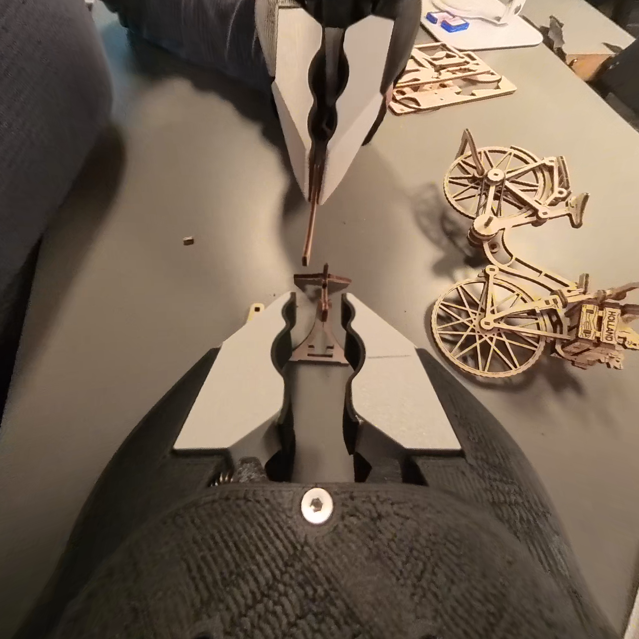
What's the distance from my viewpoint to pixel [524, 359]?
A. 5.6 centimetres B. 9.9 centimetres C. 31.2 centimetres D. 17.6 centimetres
D. 17.6 centimetres
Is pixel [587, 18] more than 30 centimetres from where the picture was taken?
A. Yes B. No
A. Yes
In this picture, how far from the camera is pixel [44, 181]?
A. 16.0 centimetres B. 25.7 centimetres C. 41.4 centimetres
A. 16.0 centimetres
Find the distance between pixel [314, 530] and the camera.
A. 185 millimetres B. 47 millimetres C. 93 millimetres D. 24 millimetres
B. 47 millimetres
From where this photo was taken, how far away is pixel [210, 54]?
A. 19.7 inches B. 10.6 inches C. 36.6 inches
B. 10.6 inches
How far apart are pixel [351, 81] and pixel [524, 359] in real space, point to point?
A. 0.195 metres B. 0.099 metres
A. 0.195 metres
